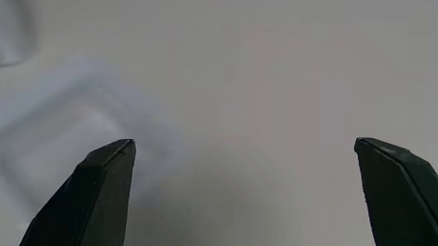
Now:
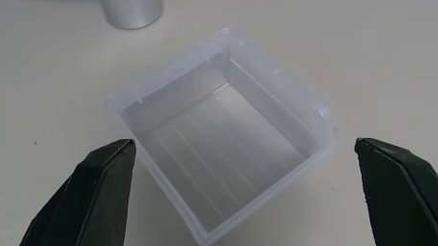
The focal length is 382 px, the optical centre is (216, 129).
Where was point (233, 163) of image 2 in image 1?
hidden
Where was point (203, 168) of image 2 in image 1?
hidden
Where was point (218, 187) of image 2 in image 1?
hidden
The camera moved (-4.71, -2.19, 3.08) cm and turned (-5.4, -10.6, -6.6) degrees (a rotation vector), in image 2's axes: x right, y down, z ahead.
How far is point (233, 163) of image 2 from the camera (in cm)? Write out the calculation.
In image 1: hidden, so can't triangulate
Depth ~ 26.4 cm
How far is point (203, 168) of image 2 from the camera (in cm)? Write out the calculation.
In image 1: hidden, so can't triangulate
Depth ~ 26.4 cm
